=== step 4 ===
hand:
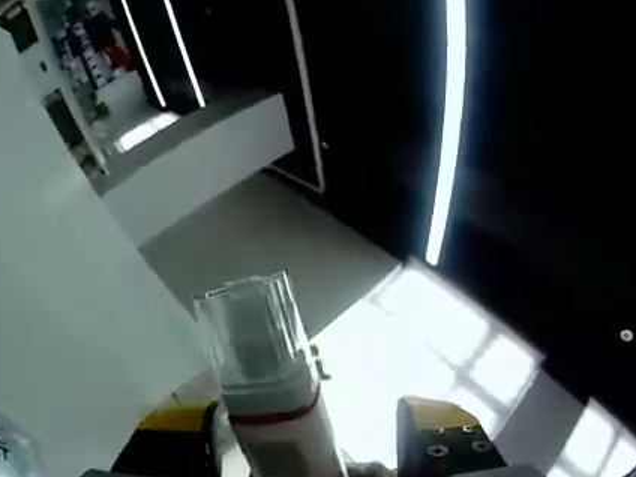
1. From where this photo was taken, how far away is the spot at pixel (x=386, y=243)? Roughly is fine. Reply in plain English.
From the viewpoint of this photo, the spot at pixel (x=386, y=243) is 3.2 m away.
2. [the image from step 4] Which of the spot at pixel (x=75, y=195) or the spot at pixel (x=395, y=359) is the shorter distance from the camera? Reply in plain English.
Of the spot at pixel (x=75, y=195) and the spot at pixel (x=395, y=359), the shallower in depth is the spot at pixel (x=75, y=195).
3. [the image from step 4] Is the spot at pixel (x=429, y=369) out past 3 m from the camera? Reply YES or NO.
NO.
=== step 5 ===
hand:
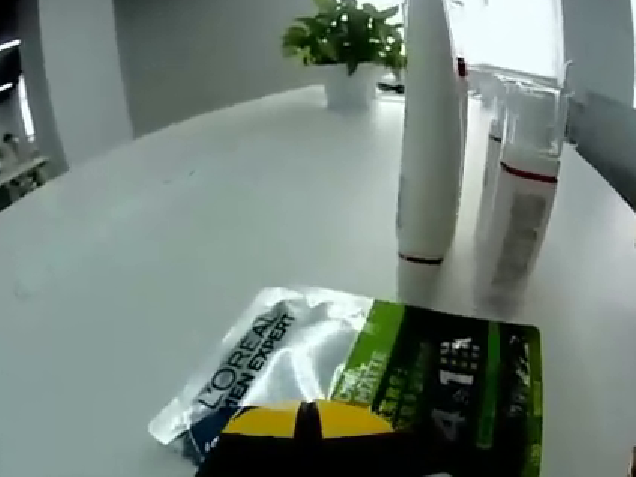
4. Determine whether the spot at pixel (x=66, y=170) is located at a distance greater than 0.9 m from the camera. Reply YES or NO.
YES.
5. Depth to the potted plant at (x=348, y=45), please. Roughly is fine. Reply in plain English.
The potted plant at (x=348, y=45) appears at a camera distance of 0.7 m.
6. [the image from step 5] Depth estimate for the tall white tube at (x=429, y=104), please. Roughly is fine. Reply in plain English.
The camera depth at the tall white tube at (x=429, y=104) is 0.1 m.
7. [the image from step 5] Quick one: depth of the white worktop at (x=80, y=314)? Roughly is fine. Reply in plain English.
In camera coordinates, the white worktop at (x=80, y=314) has a depth of 0.2 m.
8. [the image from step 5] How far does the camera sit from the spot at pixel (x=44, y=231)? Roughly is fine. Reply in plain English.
The spot at pixel (x=44, y=231) has a depth from the camera of 0.3 m.
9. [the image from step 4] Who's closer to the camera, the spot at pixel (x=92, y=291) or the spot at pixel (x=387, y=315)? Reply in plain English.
Comparing the spot at pixel (x=92, y=291) and the spot at pixel (x=387, y=315), the smaller distance from the camera belongs to the spot at pixel (x=92, y=291).
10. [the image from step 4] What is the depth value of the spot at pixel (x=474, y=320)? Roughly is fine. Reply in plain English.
Looking through the camera, the spot at pixel (x=474, y=320) is about 2.6 m away.
